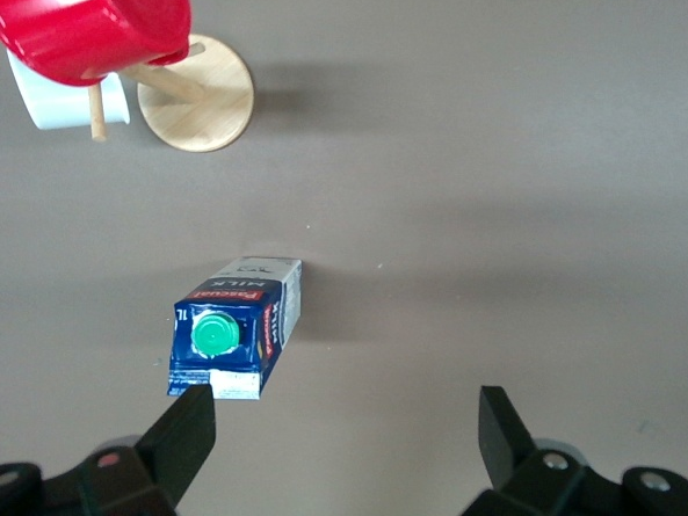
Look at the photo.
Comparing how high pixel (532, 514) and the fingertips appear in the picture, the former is lower.
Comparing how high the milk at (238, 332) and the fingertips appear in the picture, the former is higher.
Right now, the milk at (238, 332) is 7.9 in from the gripper tips.
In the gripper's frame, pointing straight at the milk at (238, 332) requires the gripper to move down.
